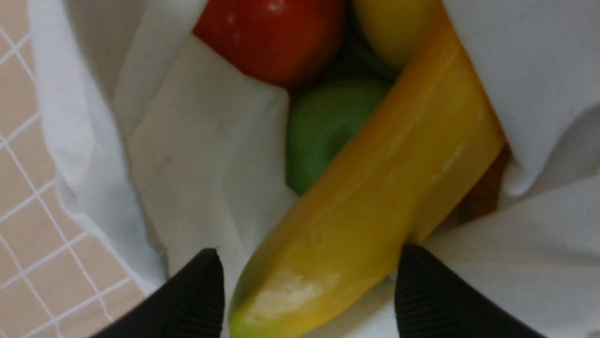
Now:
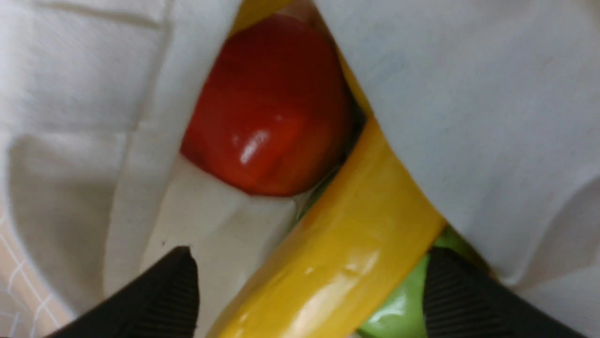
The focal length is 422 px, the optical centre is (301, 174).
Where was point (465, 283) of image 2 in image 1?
on the gripper
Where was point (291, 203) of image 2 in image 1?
[282, 95]
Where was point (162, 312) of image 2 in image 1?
on the gripper
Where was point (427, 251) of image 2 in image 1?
on the gripper
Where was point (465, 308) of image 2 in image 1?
on the gripper
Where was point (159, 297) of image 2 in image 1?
on the gripper
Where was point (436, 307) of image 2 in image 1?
on the gripper
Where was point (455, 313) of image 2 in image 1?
on the gripper
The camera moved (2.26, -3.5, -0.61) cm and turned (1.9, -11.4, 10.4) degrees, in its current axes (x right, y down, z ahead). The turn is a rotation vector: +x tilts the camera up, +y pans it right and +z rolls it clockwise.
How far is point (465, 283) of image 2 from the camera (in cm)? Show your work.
Match in image 1: it moves with the camera, so can't triangulate
Depth ≈ 9.4 cm
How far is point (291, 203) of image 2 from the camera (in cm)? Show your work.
Match in image 1: (282, 95)
Lens distortion: small
Without the rotation = (282, 95) rotated by (-1.9, 11.4, -10.4) degrees = (353, 106)
Shift in y = 106 - 203 = -97 px
Pixels from centre = 106 - 174 = -68 px
Depth = (focal length * move down - pixels from centre * move ahead) / shift = (422 * (-3.5) - (-68) * (-0.61)) / (-97) = (-1477 - 41.48) / (-97) = -1518.48 / (-97) = 15.7 cm
